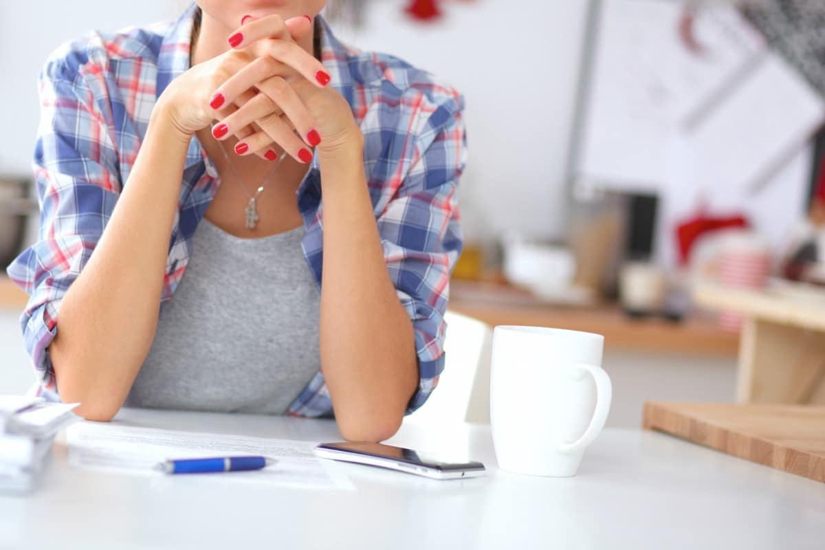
For this image, determine the depth of the white mug at column 546, row 398. Give it in m.
Approximately 1.15 metres
Work out which of the smartphone at column 399, row 460 and the spot at column 122, row 229 is closer to the camera.
The smartphone at column 399, row 460
Quick one: how much further out is the spot at column 111, row 291 than the blue pen at column 215, row 464? Give it in m.
Approximately 0.28 metres
Need depth of the rolled-up sleeve at column 426, row 236 from the camera. Give it in m.
Approximately 1.52 metres
